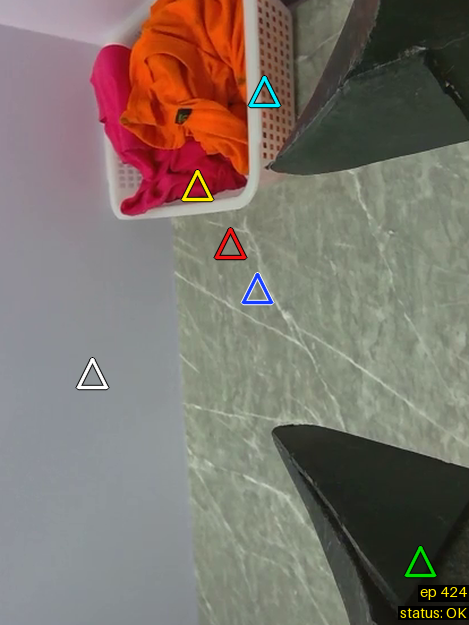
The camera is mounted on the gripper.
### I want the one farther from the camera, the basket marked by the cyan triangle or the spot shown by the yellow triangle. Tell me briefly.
The spot shown by the yellow triangle is deeper.

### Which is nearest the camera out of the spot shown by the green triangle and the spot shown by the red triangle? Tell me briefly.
It's the spot shown by the green triangle.

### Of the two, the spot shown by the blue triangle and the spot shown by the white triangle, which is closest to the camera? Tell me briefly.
Should be the spot shown by the blue triangle.

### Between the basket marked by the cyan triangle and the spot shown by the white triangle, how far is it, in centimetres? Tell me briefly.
roughly 49.7 cm

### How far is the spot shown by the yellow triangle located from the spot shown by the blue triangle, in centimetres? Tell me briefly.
approx 16.3 cm

